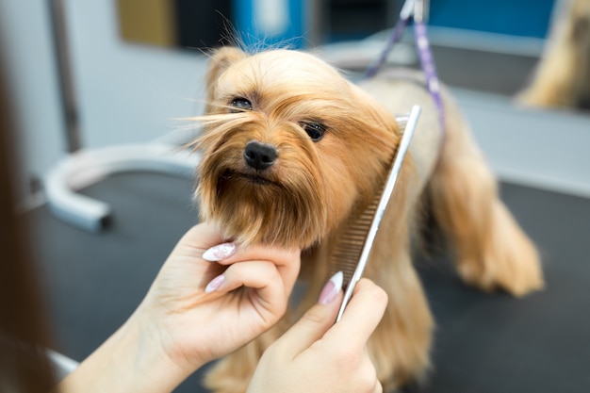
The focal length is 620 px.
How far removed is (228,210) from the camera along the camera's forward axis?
1.97ft

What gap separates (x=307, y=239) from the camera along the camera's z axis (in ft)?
2.03

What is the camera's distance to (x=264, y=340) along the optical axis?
30.8 inches

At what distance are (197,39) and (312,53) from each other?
5.14 feet

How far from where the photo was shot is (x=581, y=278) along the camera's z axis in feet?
3.82

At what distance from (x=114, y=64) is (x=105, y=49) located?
7 cm

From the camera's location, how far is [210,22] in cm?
202

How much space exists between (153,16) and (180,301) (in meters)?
1.76

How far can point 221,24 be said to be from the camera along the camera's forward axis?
90 centimetres

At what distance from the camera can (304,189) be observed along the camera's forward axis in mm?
571

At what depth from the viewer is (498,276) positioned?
1.11 meters

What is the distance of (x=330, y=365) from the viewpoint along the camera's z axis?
1.92 ft

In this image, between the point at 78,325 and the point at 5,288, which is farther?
the point at 78,325

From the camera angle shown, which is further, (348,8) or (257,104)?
(348,8)

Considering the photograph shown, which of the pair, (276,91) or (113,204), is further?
(113,204)

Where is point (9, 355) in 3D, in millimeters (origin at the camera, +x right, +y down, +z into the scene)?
(-168, 94, 362)

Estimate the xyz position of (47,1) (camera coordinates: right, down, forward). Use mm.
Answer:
(-697, -550, 1733)

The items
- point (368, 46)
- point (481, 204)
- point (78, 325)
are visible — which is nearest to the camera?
point (78, 325)

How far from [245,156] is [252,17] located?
1554 mm

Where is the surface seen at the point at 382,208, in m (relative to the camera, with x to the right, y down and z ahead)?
(0.09, 0.01, 0.61)

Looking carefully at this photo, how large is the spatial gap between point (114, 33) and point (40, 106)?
0.38 m

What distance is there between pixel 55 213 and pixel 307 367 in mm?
853

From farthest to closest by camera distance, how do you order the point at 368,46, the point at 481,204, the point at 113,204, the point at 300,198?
the point at 368,46 > the point at 113,204 > the point at 481,204 > the point at 300,198
